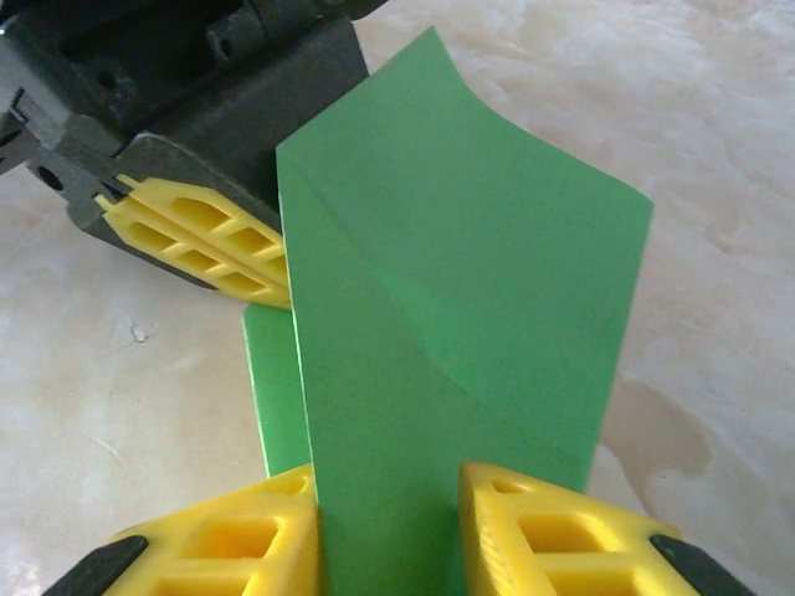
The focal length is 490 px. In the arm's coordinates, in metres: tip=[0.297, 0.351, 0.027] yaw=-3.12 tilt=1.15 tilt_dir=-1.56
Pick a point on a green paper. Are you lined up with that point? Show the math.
Green paper: at (401, 230)
Where the gripper would land, going straight down: (400, 487)
Error right in the picture ≈ 0.000 m
Error up in the picture ≈ 0.050 m
Picture right, in the arm's axes = (cos(yaw), sin(yaw)) = (cos(-3.12), sin(-3.12)) = (-1.000, -0.022)
Picture up, in the arm's axes = (-sin(yaw), cos(yaw)) = (0.022, -1.000)
Move = error right × picture right + error up × picture up = 0.000 × (-1.000, -0.022) + 0.050 × (0.022, -1.000) = (0.001, -0.050) m
Target = tip + move = (0.297, 0.351) + (0.001, -0.050) = (0.298, 0.301) m
Distance to move = √(0.001² + (-0.050)²) = 0.050 m
Lined up (within 0.02 m)? 0.050 ≥ 0.02, so no
